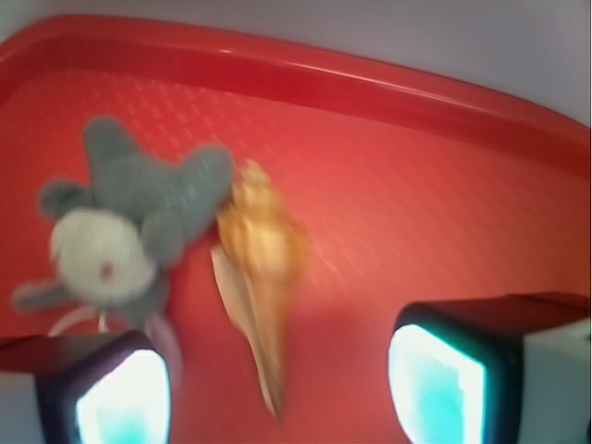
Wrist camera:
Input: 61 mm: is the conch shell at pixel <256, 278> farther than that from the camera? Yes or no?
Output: Yes.
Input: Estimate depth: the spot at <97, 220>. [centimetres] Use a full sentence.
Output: The spot at <97, 220> sits 8 cm from the camera.
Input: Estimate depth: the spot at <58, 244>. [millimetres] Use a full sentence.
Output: The z-distance from the camera to the spot at <58, 244> is 82 mm.
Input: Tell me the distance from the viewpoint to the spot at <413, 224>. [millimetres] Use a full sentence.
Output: The camera is separated from the spot at <413, 224> by 125 mm.
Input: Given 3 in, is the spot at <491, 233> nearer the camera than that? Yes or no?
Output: No.
